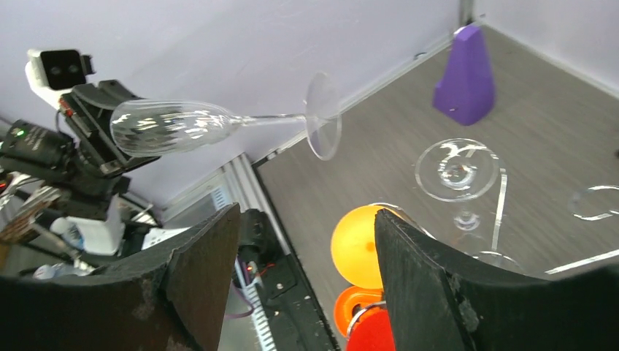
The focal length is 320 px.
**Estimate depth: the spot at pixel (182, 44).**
63.0 cm

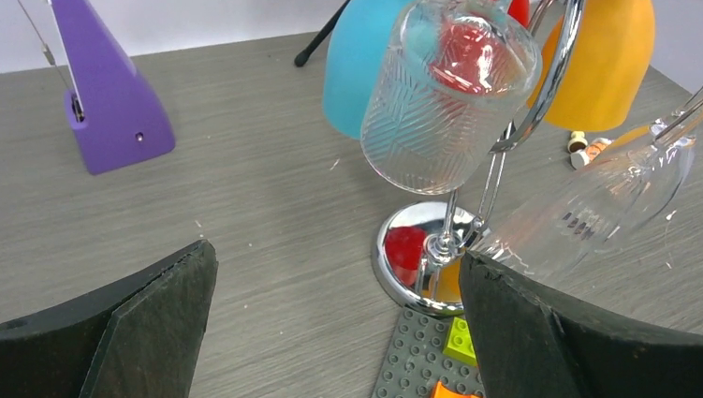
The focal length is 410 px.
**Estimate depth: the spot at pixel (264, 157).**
53.3 cm

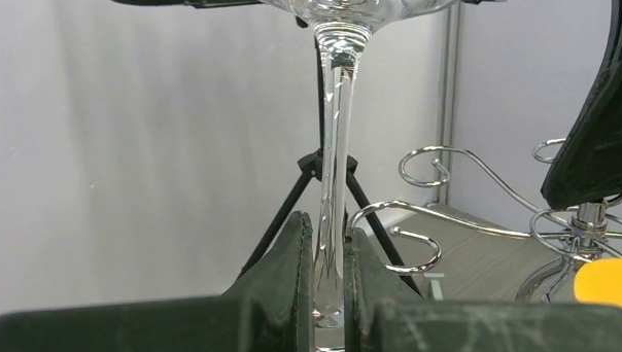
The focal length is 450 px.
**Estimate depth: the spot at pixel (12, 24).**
49.2 cm

